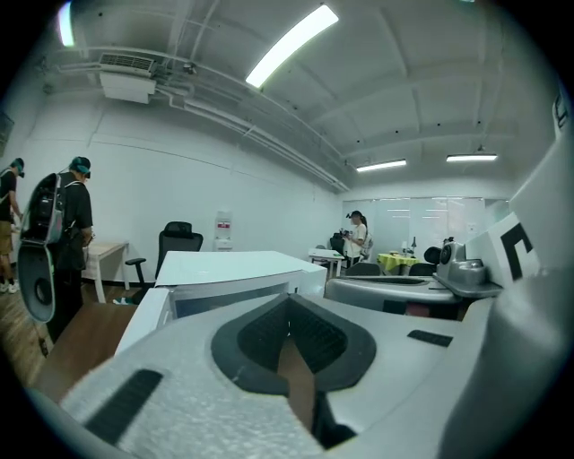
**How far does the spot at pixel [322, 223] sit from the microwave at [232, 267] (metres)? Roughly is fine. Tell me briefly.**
Roughly 3.9 meters in a straight line.

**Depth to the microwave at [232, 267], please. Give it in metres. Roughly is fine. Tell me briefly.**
0.3 meters or so.

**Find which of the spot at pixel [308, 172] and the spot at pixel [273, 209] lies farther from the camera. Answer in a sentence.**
That would be the spot at pixel [308, 172].

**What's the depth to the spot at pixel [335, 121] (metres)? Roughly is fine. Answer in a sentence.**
Its depth is about 2.5 meters.

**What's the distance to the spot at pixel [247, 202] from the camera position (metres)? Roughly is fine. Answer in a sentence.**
It's about 2.5 meters away.

